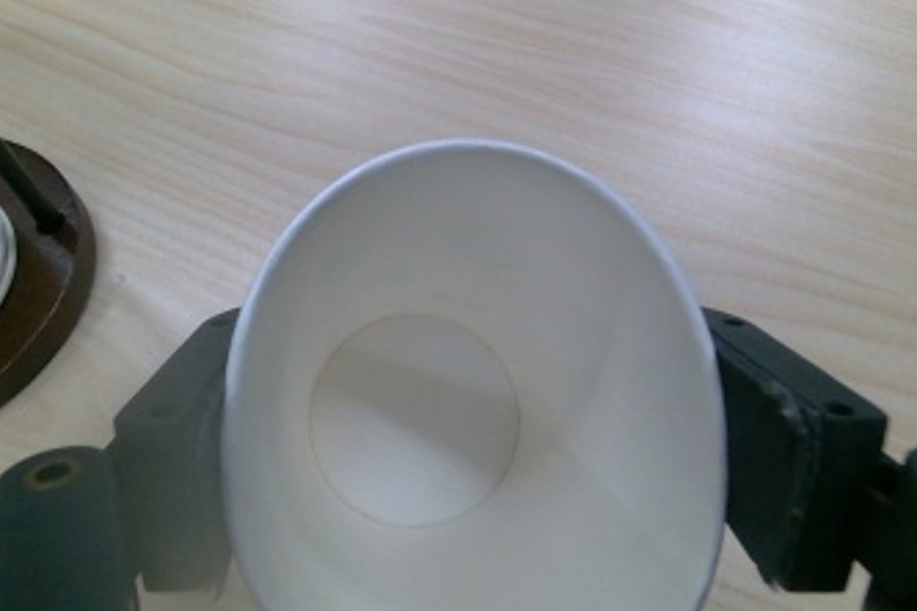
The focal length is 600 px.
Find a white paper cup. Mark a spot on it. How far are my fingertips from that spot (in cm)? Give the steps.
Where the fingertips would meet: pixel (465, 339), depth: about 11.2 cm
White paper cup: pixel (477, 447), depth: about 13.9 cm
Ahead = object depth - fingertip depth = 13.9 - 11.2 = 2.7 cm
Right of the fingertips: about 0.5 cm
Down from the fingertips: about 2.7 cm
Total distance = sqrt(ahead^2 + right^2 + down^2) = sqrt(2.7^2 + 0.5^2 + 2.7^2) = 3.9 cm
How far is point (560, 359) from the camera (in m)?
0.111
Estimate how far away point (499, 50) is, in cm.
23.3
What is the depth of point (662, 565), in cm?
8.1
